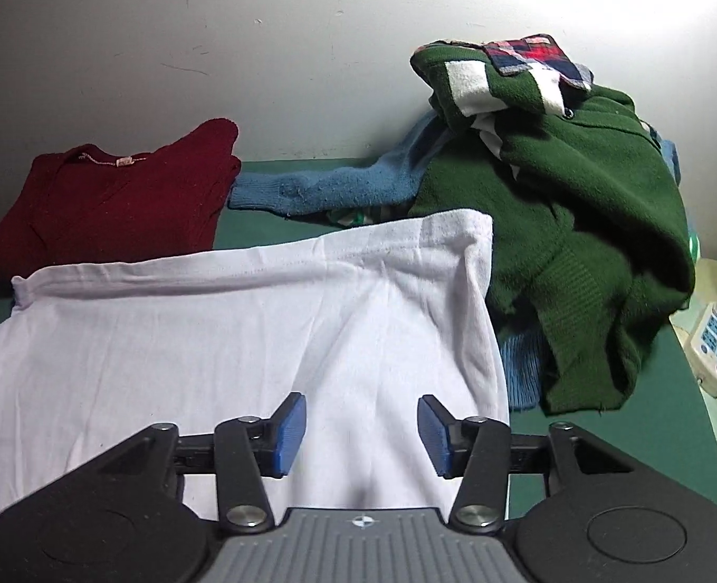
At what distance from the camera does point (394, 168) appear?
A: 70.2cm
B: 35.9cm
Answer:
B
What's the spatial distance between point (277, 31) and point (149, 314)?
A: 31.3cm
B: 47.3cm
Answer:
A
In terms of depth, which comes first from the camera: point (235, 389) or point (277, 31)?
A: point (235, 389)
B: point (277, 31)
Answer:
A
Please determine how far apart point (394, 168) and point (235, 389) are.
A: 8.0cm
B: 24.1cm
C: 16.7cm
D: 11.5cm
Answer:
B
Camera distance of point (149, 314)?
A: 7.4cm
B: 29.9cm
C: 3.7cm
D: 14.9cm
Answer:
B
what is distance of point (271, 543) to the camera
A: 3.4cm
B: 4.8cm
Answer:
B
